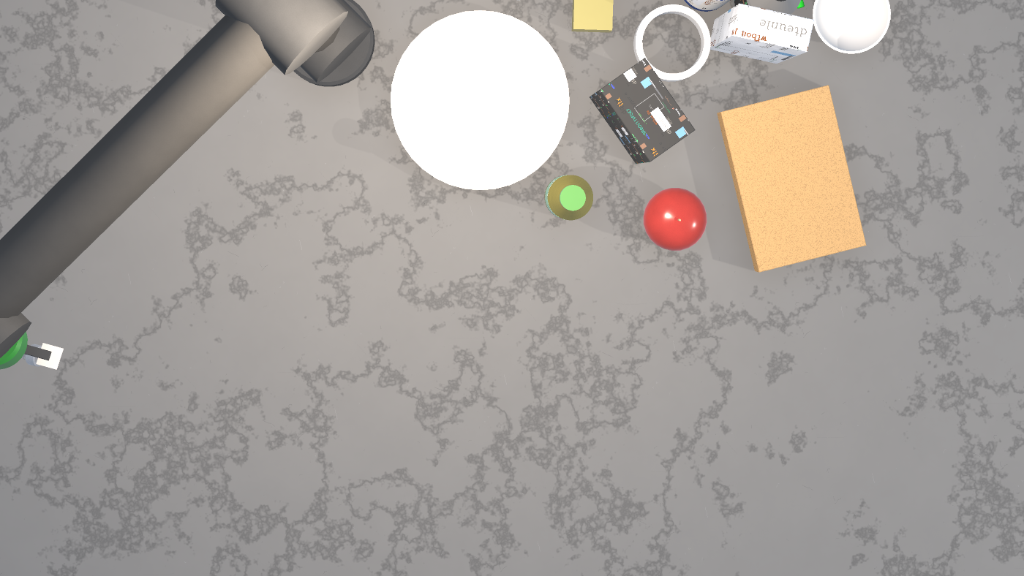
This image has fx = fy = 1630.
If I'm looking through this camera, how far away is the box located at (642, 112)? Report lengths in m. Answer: The distance between the lens and the box located at (642, 112) is 1.86 meters.
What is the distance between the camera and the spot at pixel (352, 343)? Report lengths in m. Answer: The camera's distance to the spot at pixel (352, 343) comes out to 2.03 meters.
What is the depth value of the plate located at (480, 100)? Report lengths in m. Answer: From the lens, the plate located at (480, 100) is about 2.01 meters away.
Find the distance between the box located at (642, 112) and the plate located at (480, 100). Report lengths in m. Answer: The distance of the box located at (642, 112) from the plate located at (480, 100) is about 0.24 meters.
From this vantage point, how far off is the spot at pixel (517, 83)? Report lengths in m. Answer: The spot at pixel (517, 83) sits 2.01 meters from the camera.
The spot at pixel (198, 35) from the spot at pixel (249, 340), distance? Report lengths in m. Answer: A straight line from the spot at pixel (198, 35) to the spot at pixel (249, 340) would be 0.38 meters long.
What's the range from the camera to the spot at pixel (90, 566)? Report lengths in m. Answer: The distance between the lens and the spot at pixel (90, 566) is 2.04 meters.
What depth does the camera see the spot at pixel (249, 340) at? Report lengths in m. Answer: By my estimate, the spot at pixel (249, 340) is 2.03 meters from the camera.
